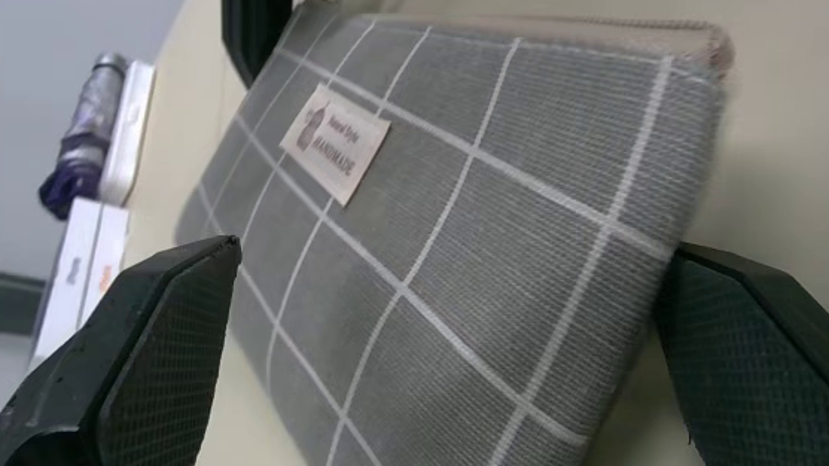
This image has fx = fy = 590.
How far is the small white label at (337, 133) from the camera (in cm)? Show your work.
True size ≈ 2.4 cm
Endpoints: (313, 175), (354, 104)
Size in the image = √((354 - 313)² + (175 - 104)²) = 82 px
Distance = focal length · true size / size in the image = 590 · 2.4 / 82 = 17.3 cm
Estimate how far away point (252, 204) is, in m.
0.20
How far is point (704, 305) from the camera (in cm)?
7.9
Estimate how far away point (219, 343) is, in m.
0.09
